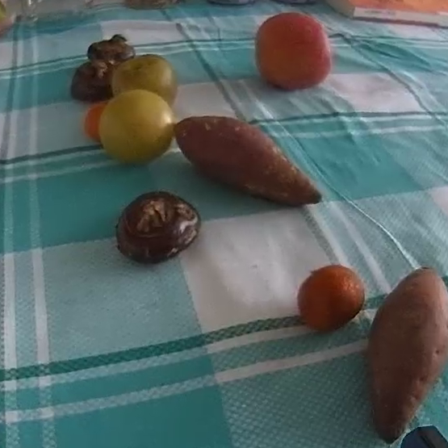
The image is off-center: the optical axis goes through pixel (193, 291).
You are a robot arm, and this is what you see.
Query: Write the position of the dark mushroom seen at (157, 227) relative to the camera as x, y, z, in mm, using the axes x right, y down, z forward.
Result: (-17, -31, 258)
